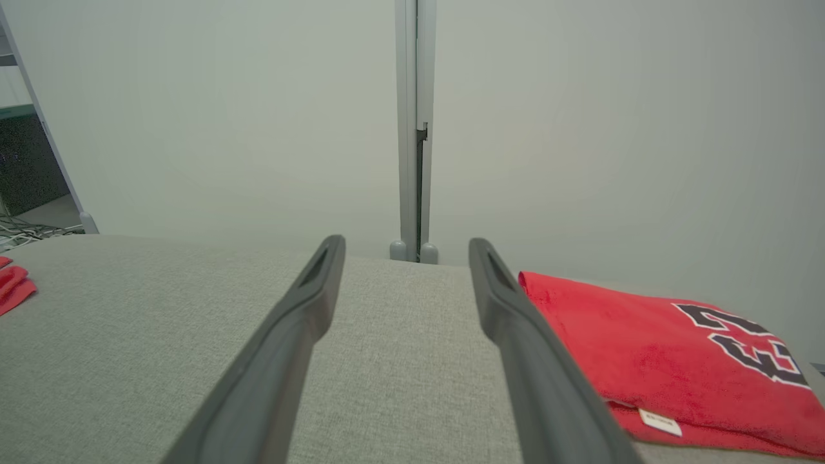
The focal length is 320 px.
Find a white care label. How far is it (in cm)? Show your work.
Position in the image: (657, 421)
Edge pixels: (641, 416), (680, 429)
Span in pixels = sqrt((680 - 641)**2 + (429 - 416)**2) = 41 px
True span ~ 2.7 cm
Distance = focal length * true span / span in pixels = 320 * 2.7 / 41 = 21.1 cm
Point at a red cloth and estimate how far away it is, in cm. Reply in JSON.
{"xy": [674, 358], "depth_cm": 22.4}
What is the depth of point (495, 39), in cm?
51.1
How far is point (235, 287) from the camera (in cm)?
35.3
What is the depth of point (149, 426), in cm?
20.4
